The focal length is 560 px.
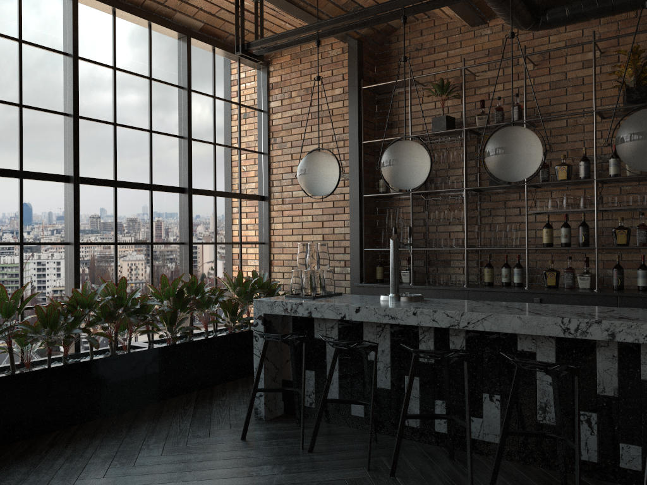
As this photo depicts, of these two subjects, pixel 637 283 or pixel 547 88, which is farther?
pixel 547 88

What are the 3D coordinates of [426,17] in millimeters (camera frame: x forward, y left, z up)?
(5881, -1084, 2364)

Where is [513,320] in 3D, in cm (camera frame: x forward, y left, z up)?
(310, -105, -43)

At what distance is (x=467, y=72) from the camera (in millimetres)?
5670

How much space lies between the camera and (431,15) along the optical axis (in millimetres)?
5820

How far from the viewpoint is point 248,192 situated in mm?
6472

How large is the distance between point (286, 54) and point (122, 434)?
4.50 m

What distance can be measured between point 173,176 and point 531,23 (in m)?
3.54

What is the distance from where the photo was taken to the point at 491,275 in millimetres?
5308

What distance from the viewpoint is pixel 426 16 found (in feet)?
19.2

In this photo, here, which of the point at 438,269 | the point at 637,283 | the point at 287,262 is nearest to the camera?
the point at 637,283

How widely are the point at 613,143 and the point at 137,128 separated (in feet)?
14.1

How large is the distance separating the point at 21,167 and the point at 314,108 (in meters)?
3.10

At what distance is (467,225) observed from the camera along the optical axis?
17.5 ft

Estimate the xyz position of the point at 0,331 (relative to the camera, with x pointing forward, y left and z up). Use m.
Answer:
(3.73, 2.15, -0.60)

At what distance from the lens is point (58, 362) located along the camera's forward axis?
431 cm

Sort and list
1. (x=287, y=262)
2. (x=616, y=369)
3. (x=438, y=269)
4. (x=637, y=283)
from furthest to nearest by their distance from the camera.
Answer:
(x=287, y=262) > (x=438, y=269) > (x=637, y=283) > (x=616, y=369)

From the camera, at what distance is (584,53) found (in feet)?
16.6

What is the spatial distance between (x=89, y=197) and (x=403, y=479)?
136 inches

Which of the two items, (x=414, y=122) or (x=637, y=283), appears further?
(x=414, y=122)

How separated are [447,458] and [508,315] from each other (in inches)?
38.7

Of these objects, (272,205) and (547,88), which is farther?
(272,205)

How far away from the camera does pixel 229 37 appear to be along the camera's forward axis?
605 centimetres
